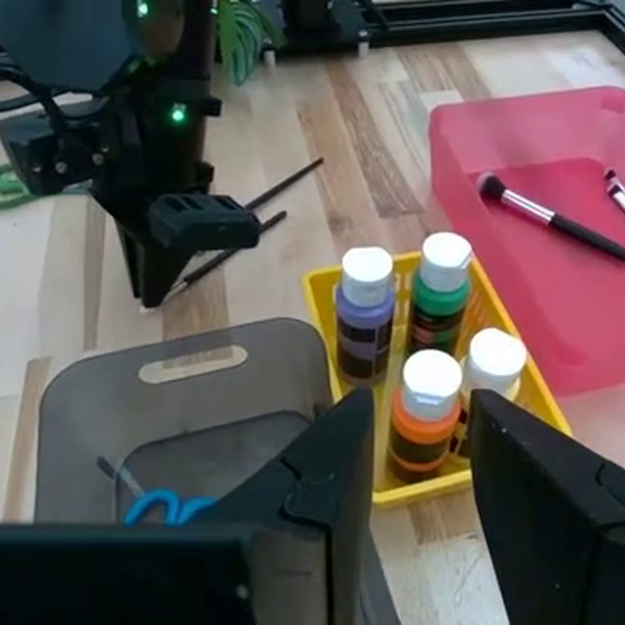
Suppose a bug flipped the camera feed horizontally. Would the handle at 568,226 then show up to the right or left of the white cap at 433,372?
=> Left.
A tight bounding box around the white cap at 433,372 must grow to also include the handle. Which side edge has to be pushed outward, the right or left one?
=> Right.
If this image were displayed mirrored, would the red tray at 615,322 show up on the right or left half?
=> Left.
